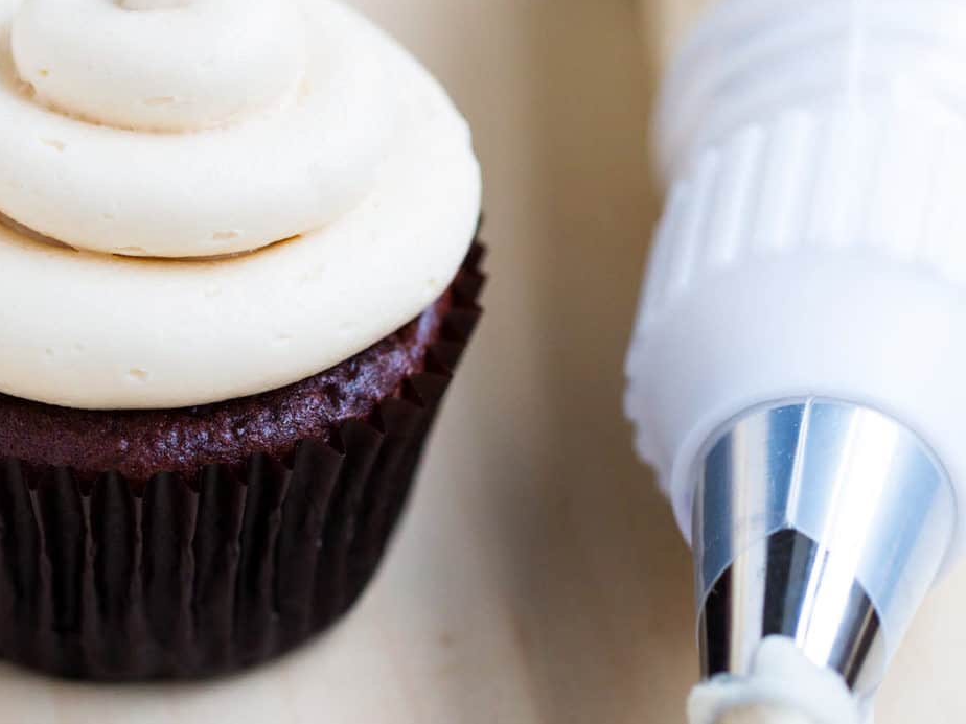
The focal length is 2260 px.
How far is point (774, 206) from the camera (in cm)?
23.2
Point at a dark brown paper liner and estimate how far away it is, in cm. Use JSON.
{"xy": [115, 529], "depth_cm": 22.1}
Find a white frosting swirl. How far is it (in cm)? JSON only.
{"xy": [155, 183], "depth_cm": 21.1}
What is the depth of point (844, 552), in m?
0.205
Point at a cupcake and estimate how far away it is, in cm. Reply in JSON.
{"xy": [134, 305], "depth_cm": 21.1}
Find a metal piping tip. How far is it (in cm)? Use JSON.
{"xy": [814, 536], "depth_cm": 20.4}
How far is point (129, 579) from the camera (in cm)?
22.8
